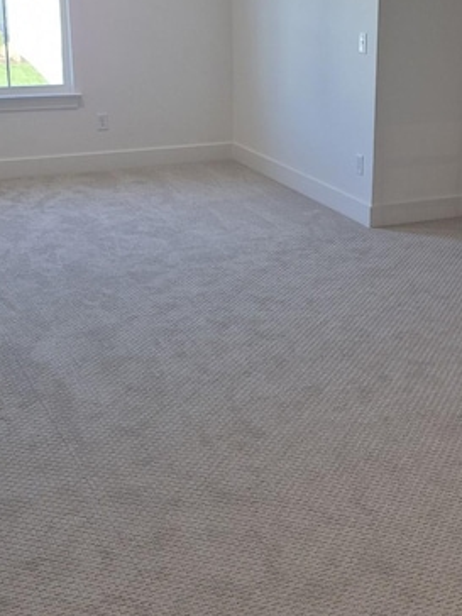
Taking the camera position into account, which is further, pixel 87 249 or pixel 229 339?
pixel 87 249

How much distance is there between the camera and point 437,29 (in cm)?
566

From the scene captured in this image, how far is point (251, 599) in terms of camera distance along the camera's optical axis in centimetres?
267

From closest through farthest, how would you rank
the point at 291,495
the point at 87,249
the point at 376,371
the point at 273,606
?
the point at 273,606 < the point at 291,495 < the point at 376,371 < the point at 87,249

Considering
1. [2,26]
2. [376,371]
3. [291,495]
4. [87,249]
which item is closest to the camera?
[291,495]

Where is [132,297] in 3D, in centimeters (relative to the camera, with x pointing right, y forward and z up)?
(-48, 488, 6)

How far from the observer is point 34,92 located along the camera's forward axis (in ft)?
24.0

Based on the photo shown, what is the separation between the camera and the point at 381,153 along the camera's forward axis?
5.83 meters

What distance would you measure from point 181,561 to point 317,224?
11.4ft

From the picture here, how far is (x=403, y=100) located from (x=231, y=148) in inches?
94.2

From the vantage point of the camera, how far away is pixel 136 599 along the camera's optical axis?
2.70 metres

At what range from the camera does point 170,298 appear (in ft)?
15.9

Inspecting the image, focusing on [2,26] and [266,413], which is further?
[2,26]

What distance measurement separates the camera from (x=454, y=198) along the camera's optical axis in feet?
20.0

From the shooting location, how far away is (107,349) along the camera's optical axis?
4282mm

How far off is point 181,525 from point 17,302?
216 cm

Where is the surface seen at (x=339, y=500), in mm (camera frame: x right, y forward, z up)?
(348, 3111, -604)

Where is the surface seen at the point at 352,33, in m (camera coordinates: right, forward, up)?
(0.75, 5.80, 1.71)

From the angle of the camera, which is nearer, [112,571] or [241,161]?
[112,571]

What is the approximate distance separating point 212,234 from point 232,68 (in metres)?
2.35

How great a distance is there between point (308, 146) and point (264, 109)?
78 cm

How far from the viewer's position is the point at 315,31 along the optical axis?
6259 mm

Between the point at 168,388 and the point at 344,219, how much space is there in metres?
2.57
